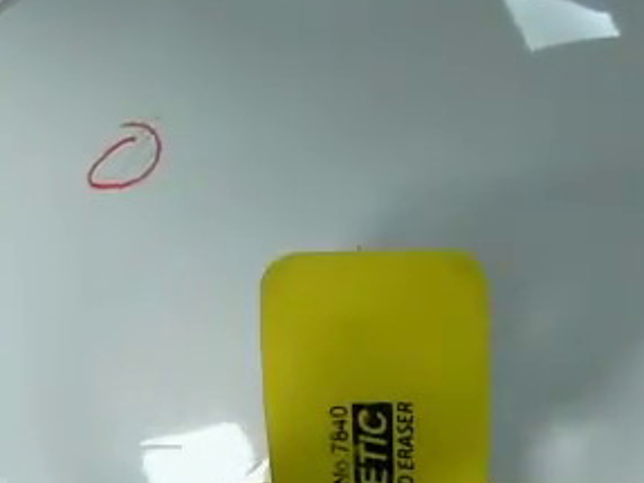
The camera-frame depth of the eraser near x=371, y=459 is 9 cm.
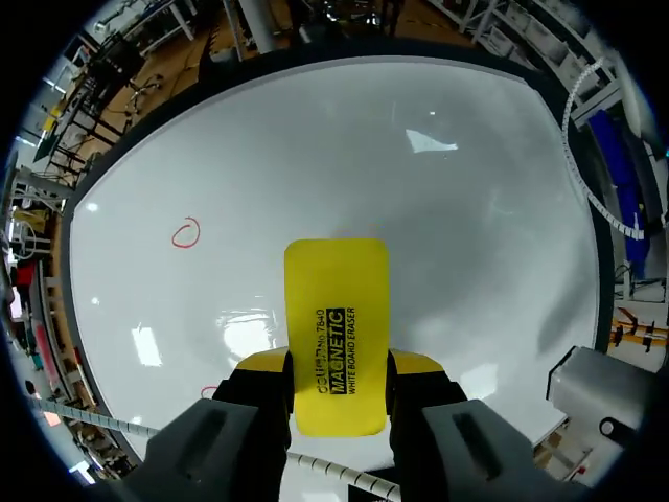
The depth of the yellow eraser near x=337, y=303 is 9 cm.
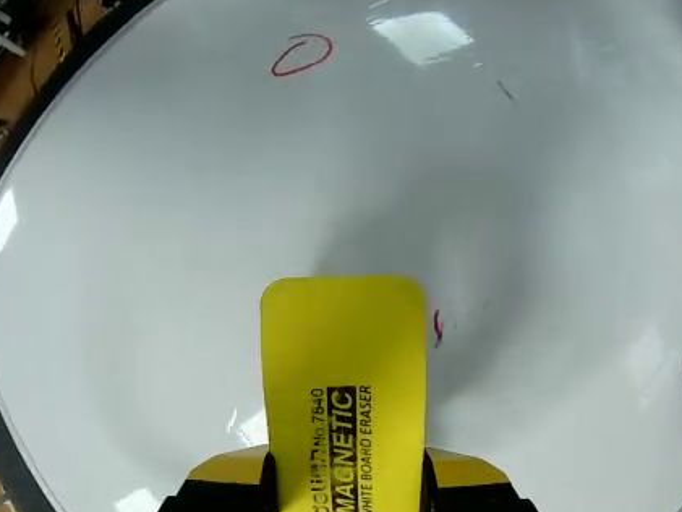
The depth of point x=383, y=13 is 16 cm.
